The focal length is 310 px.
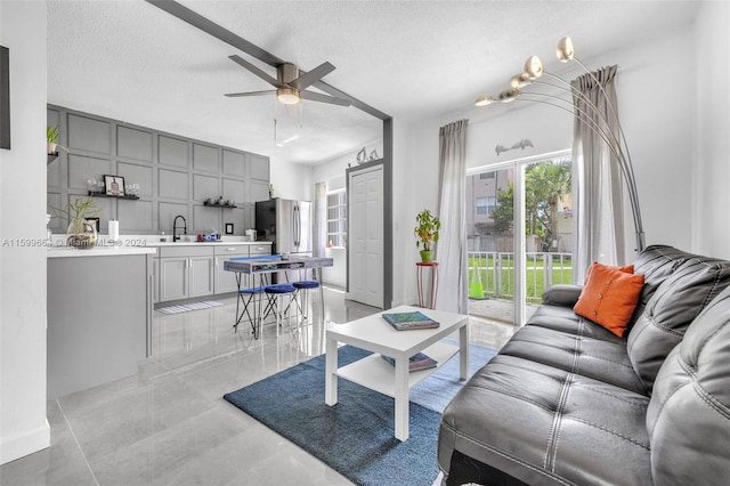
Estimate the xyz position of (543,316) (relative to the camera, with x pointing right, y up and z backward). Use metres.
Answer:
(1.21, -0.50, -2.11)

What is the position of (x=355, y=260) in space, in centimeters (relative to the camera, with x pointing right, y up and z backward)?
(-16, -29, -511)

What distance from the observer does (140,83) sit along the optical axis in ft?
11.4

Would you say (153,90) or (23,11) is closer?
(23,11)

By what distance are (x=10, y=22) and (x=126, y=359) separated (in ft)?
6.86

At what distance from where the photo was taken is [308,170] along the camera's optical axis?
721 cm

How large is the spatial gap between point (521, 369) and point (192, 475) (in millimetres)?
1495

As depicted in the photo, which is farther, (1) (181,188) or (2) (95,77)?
(1) (181,188)

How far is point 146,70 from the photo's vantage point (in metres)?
3.18

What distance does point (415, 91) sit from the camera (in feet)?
12.1

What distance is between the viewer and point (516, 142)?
3611 mm

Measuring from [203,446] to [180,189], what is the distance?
482 centimetres

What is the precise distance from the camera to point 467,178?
163 inches

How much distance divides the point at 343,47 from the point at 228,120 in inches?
97.1

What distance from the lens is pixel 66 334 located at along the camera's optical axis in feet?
6.71

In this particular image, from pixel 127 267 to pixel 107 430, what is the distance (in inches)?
43.5

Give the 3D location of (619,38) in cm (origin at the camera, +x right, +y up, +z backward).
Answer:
(223, 179, -270)

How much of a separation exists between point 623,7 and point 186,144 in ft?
19.1

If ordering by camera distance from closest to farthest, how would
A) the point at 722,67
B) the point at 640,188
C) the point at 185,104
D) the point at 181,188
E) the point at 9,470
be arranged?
the point at 9,470
the point at 722,67
the point at 640,188
the point at 185,104
the point at 181,188

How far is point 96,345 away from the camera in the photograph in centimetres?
216

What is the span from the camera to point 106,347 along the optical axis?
2.21 meters

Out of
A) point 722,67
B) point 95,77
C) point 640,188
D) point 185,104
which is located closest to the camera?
point 722,67

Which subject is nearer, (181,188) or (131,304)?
(131,304)
